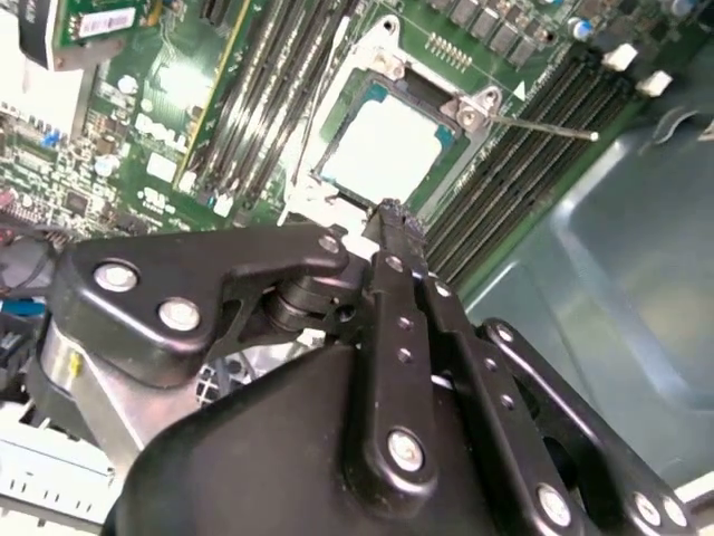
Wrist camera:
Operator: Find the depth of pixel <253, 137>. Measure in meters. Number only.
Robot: 0.215
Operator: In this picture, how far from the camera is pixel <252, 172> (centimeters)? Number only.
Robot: 22.5
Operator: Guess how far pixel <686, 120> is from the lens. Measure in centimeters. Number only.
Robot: 18.2
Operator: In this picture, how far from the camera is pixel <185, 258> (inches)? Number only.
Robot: 3.2
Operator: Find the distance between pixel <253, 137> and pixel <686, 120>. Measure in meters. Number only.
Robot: 0.190
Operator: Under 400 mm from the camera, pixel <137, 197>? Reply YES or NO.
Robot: YES
